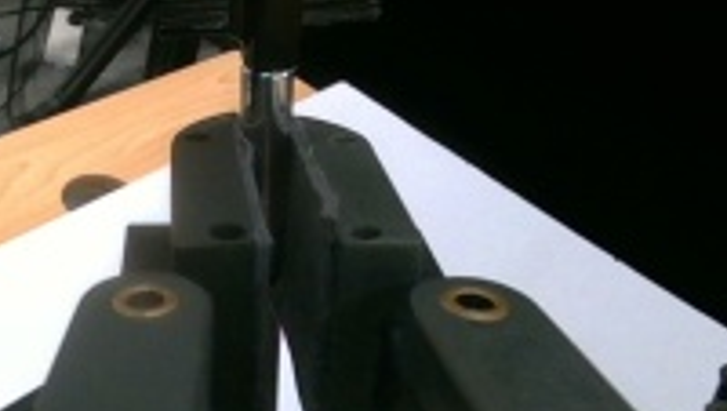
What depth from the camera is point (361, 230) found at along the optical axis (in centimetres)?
9.1

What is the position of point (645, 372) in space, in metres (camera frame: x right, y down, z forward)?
(0.169, 0.104, 0.516)

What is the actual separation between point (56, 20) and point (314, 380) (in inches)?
78.26

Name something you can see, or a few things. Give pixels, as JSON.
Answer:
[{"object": "shaft", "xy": [259, 369]}]

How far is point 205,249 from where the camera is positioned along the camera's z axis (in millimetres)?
87

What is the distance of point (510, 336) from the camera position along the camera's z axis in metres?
0.078

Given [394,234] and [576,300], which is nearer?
[394,234]

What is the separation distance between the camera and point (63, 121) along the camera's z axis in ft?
1.790

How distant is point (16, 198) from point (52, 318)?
11.9 centimetres

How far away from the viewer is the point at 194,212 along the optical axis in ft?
0.306

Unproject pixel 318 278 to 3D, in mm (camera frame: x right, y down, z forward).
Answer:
(-6, 9, 93)

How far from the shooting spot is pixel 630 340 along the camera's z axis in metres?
0.535

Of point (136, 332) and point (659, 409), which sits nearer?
point (136, 332)

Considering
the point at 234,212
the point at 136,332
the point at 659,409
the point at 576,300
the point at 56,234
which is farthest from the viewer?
the point at 576,300

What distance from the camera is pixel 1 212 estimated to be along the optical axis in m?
0.453

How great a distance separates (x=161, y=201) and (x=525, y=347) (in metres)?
0.430

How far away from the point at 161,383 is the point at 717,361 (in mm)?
545

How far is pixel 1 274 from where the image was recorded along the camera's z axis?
39.4cm
